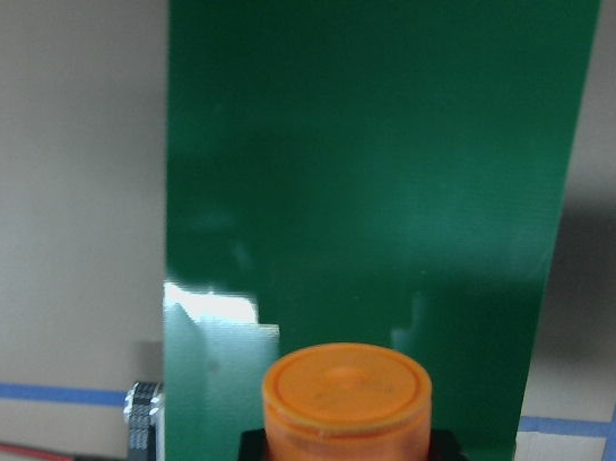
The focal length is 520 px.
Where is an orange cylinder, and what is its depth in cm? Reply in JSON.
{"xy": [345, 403], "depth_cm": 13.4}
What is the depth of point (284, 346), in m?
0.213
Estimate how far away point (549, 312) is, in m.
0.283
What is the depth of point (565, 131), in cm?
18.8
